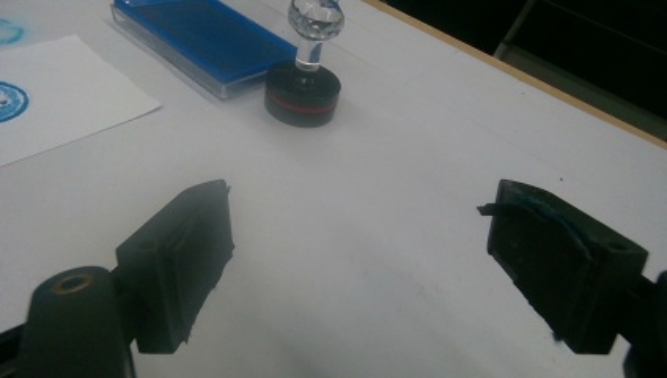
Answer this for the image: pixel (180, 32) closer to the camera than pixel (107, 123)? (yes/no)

No.

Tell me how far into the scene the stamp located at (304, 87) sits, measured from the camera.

Roughly 22.6 centimetres.

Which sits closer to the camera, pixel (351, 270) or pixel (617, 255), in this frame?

Pixel (617, 255).

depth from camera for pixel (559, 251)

Roughly 7.4 centimetres.

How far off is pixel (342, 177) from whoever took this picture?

Roughly 21.3 centimetres.

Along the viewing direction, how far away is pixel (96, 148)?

Roughly 18.3 centimetres.

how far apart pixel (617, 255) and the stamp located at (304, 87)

Roughly 19.5 centimetres.

